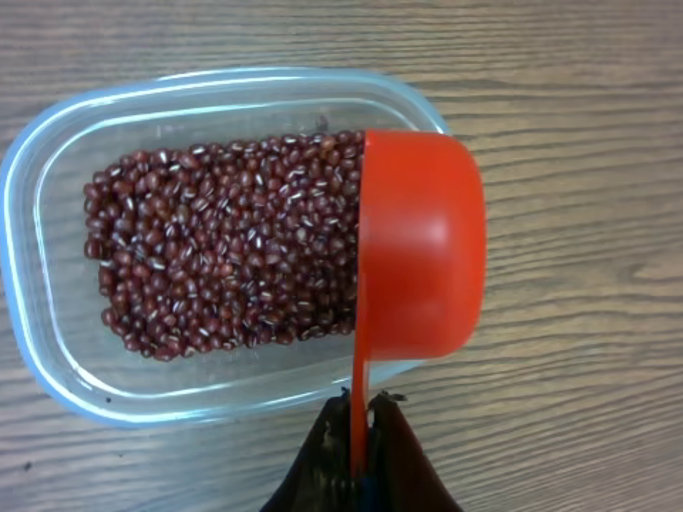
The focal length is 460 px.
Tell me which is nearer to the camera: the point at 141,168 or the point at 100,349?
the point at 141,168

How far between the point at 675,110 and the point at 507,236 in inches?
5.80

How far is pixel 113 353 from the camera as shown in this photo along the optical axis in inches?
8.82

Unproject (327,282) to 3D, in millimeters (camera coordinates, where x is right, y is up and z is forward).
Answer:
(-6, -12, 209)

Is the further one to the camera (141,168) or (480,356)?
(480,356)

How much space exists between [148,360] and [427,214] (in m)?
0.178

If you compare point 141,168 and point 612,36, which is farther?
point 612,36

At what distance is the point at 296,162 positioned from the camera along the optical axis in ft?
0.679

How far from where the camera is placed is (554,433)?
26.2 centimetres

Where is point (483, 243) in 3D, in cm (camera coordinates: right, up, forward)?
(3.3, 0.3, 10.6)

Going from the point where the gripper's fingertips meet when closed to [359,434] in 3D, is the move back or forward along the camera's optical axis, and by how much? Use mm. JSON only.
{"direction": "back", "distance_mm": 19}

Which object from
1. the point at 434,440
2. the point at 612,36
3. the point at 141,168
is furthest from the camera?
the point at 612,36

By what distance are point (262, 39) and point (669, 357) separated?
305mm

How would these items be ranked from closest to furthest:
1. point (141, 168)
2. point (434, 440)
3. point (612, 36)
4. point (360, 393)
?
point (360, 393) → point (141, 168) → point (434, 440) → point (612, 36)

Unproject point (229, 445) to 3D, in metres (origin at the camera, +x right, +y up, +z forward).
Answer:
(-0.055, -0.094, 0.233)

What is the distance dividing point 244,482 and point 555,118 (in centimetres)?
26.5

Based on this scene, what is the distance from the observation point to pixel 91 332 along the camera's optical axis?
223 mm

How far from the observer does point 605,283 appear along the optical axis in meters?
0.269

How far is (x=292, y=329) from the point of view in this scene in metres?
0.208

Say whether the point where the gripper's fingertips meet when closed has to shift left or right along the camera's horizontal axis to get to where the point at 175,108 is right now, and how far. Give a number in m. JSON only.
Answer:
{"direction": "left", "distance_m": 0.065}

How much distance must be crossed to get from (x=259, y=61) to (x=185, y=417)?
0.173 meters

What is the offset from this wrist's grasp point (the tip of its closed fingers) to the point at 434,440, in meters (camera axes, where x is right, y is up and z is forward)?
(0.045, -0.067, 0.155)

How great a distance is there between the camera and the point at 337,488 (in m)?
0.060

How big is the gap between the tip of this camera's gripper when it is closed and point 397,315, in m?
0.023

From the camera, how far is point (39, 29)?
0.729 ft

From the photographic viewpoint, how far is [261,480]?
0.770 feet

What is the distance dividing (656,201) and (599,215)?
4.4cm
